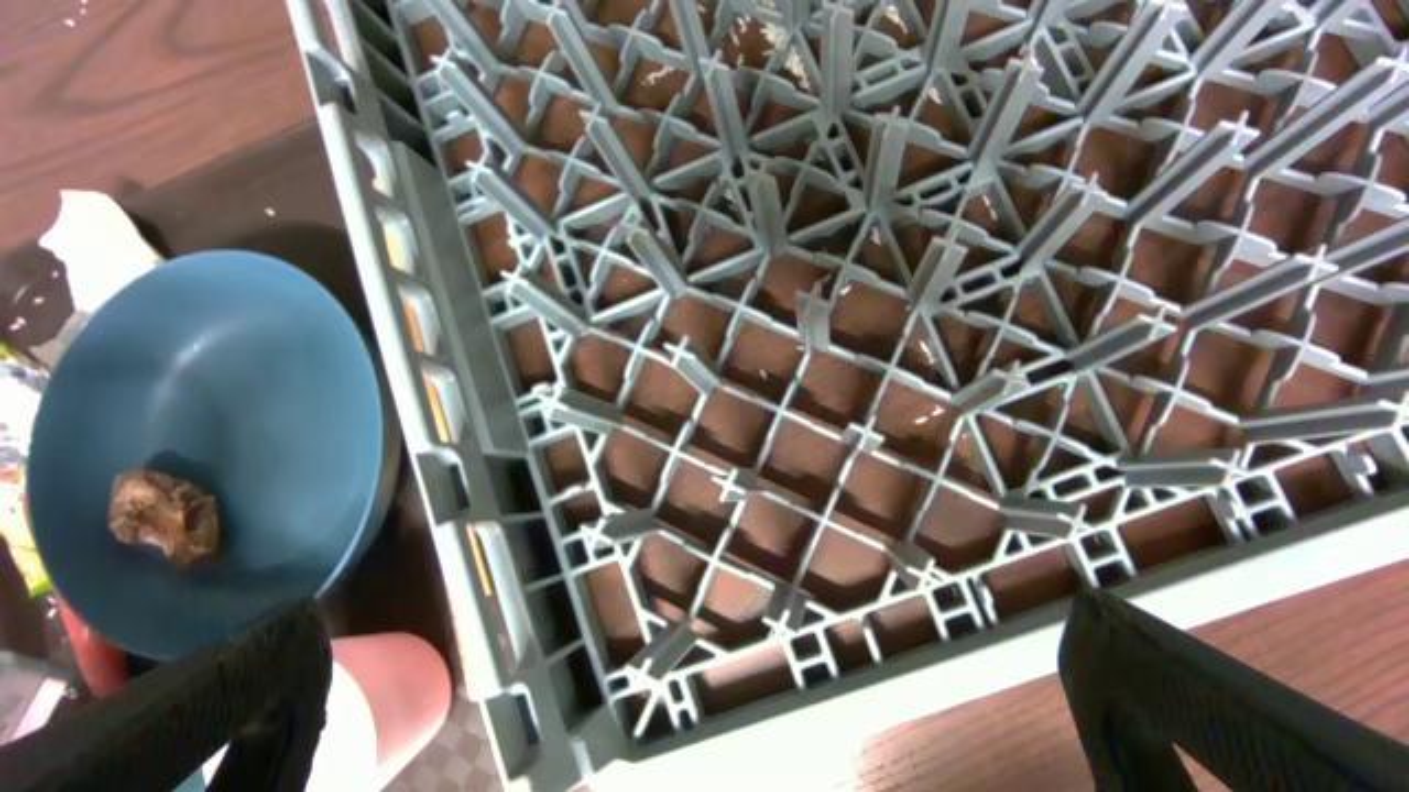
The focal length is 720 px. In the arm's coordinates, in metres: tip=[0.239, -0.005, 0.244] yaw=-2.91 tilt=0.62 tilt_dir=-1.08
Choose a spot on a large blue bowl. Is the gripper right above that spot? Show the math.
Large blue bowl: at (212, 386)
Going straight down, the gripper lands at: (793, 554)
Offset right in the image ≈ -0.325 m
Offset up in the image ≈ 0.088 m
Image right, in the arm's axes = (cos(yaw), sin(yaw)) = (cos(-2.91), sin(-2.91)) = (-0.973, -0.230)
Image up, in the arm's axes = (-sin(yaw), cos(yaw)) = (0.230, -0.973)
Move = offset right × image right + offset up × image up = -0.325 × (-0.973, -0.230) + 0.088 × (0.230, -0.973) = (0.336, -0.011) m
Goal = tip + move = (0.239, -0.005) + (0.336, -0.011) = (0.575, -0.016) m
Length of the move = √(0.336² + (-0.011)²) = 0.336 m
Lined up (within 0.02 m)? 0.336 ≥ 0.02, so no
